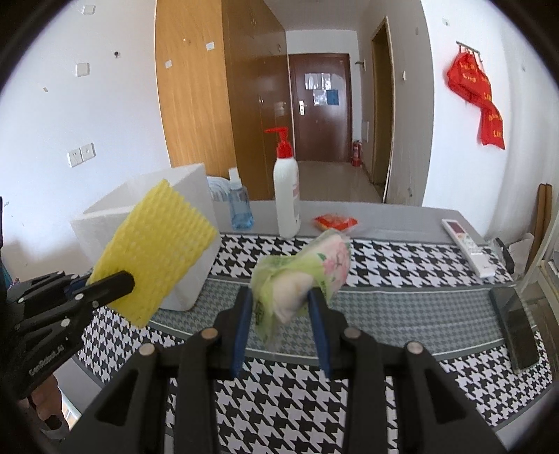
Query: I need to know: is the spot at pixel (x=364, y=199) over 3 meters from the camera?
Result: No.
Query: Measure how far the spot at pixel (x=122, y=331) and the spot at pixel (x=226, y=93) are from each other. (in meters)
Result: Taking depth into account, the spot at pixel (x=122, y=331) and the spot at pixel (x=226, y=93) are 1.41 meters apart.
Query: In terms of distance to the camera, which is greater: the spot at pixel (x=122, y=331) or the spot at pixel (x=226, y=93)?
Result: In terms of distance to the camera, between the spot at pixel (x=122, y=331) and the spot at pixel (x=226, y=93) the larger belongs to the spot at pixel (x=226, y=93).
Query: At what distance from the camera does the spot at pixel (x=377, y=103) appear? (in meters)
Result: The spot at pixel (x=377, y=103) has a depth from the camera of 2.02 meters.
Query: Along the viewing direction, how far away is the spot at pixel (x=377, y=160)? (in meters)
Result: Measured from the camera, the spot at pixel (x=377, y=160) is 2.45 meters away.
